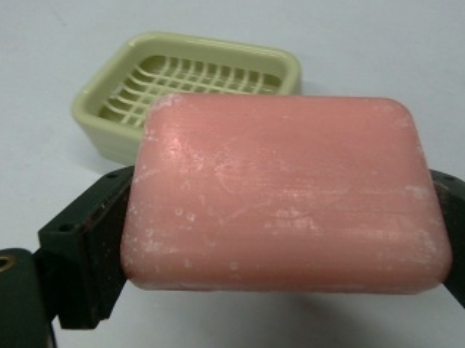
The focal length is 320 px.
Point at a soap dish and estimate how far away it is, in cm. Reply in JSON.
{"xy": [166, 63], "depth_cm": 21.7}
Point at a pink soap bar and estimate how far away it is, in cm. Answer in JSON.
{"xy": [282, 203], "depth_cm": 7.1}
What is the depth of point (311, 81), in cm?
21.3
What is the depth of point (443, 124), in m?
0.181
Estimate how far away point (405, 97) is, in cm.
19.5
